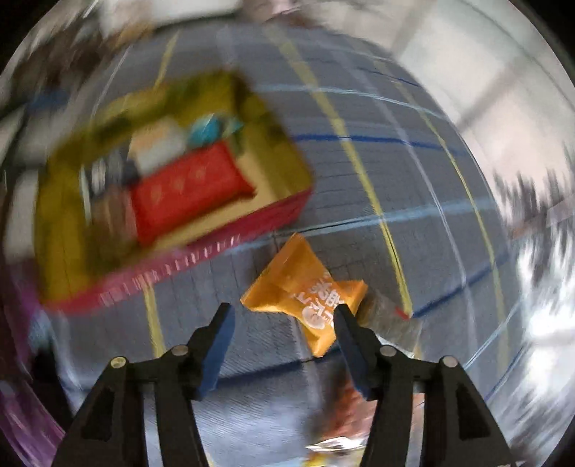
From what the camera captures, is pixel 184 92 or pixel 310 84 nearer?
pixel 184 92

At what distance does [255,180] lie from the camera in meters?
0.195

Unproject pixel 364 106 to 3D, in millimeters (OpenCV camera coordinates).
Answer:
(114, -190, 277)

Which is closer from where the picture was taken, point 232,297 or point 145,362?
point 145,362

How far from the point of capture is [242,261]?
17.3 cm

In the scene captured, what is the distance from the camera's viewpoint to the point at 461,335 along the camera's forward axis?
0.188 metres

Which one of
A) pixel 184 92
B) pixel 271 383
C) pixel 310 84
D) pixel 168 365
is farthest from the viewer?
pixel 310 84

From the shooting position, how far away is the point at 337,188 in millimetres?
214

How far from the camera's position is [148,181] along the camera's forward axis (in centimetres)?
16.5

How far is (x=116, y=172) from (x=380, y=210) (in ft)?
0.872

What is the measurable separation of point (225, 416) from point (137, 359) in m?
0.085

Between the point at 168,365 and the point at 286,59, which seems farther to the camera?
the point at 286,59

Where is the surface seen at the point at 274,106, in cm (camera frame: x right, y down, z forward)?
(-1.5, -15.6, 24.0)

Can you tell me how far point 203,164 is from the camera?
17.9 cm

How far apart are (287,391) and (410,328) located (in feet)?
0.373

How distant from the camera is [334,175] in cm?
21.8

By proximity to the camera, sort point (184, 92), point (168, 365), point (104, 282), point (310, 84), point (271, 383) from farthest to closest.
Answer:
point (310, 84) → point (184, 92) → point (271, 383) → point (104, 282) → point (168, 365)

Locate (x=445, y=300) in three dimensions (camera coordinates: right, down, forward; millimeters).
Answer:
(182, 72, 198)

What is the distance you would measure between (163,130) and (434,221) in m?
0.320

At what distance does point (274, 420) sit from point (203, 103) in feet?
1.053

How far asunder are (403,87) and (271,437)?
584 millimetres

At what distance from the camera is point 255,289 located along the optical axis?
0.158 metres

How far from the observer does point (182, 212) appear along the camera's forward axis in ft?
0.532
